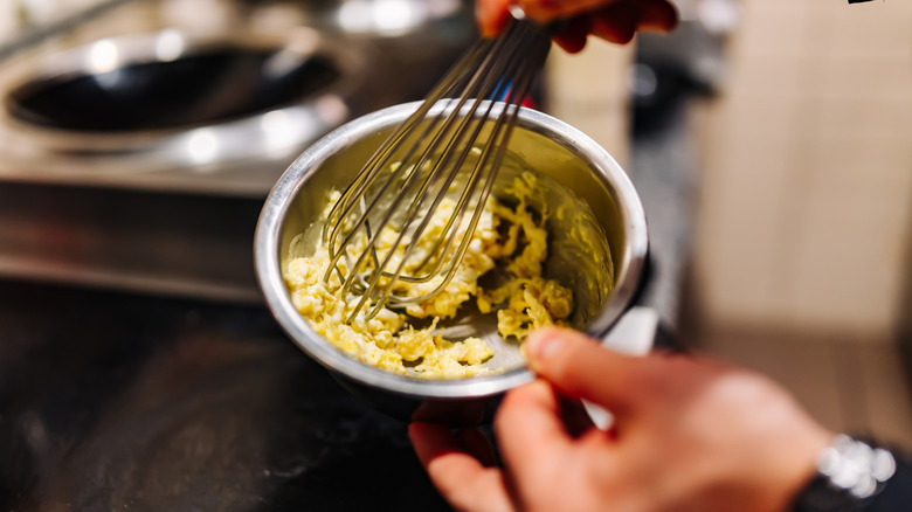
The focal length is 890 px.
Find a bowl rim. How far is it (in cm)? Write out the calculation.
Location: (412, 382)
Edges: (257, 277), (643, 228)
Apparent span = sqrt((643 - 257)^2 + (277 - 228)^2) = 389 px
Actual span ≈ 15.5 cm
Depth = focal length * actual span / apparent span = 890 * 15.5 / 389 = 35.5 cm
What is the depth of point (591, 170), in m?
0.39
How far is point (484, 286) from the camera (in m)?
0.44
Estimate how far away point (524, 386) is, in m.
0.33
